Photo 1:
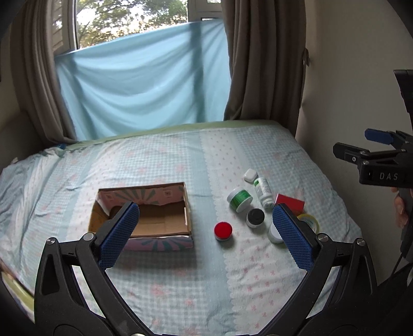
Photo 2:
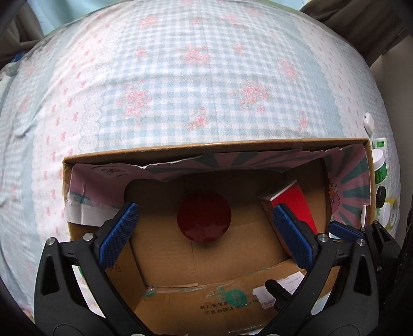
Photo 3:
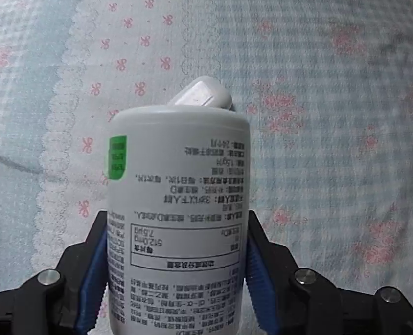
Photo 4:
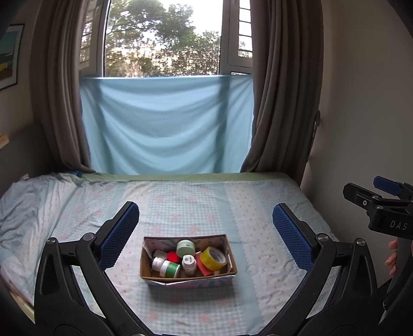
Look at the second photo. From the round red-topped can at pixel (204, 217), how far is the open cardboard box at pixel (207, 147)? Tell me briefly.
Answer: Around 7.8 centimeters, point to point.
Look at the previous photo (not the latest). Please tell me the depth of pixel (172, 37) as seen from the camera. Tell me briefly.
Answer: Looks like 29.9 centimeters.
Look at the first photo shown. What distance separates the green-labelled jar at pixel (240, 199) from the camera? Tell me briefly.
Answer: Around 46.5 centimeters.
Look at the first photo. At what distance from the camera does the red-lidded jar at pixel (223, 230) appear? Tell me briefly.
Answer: Depth: 41.5 centimeters.
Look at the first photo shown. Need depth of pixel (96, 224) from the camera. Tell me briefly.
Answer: The camera is 37.9 centimeters from pixel (96, 224).
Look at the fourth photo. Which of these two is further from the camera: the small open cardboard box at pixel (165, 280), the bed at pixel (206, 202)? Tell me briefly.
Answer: It would be the bed.
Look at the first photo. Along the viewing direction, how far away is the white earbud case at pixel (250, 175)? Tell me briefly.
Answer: Estimated at 59.1 centimeters.
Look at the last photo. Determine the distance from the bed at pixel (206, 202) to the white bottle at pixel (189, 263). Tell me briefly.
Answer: The distance is about 40.9 centimeters.
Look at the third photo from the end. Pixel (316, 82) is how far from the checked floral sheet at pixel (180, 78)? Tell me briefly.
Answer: That's roughly 26.2 centimeters.
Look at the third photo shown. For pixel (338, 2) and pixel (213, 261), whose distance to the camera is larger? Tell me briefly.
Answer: Pixel (338, 2), I'd say.
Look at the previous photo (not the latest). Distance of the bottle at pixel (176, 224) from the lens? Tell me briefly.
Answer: The camera is 8.0 centimeters from the bottle at pixel (176, 224).
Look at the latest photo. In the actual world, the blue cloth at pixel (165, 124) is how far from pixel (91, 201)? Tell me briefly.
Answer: Around 71.3 centimeters.
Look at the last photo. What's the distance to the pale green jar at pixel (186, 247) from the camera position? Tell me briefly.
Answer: It's roughly 49.1 centimeters from the lens.
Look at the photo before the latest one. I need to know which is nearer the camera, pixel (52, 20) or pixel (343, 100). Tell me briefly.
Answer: It's pixel (343, 100).
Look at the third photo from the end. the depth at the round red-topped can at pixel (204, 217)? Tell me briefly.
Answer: Estimated at 14.1 centimeters.
